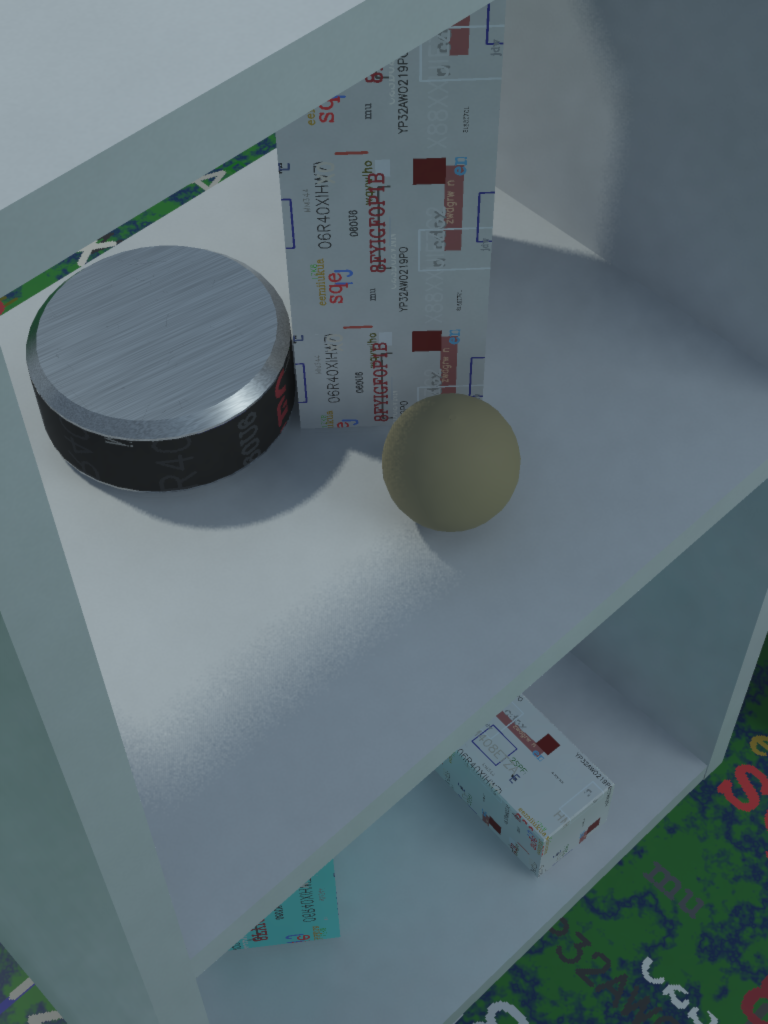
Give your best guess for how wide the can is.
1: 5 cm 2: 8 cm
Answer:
2
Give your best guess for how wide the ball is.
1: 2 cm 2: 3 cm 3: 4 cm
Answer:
3
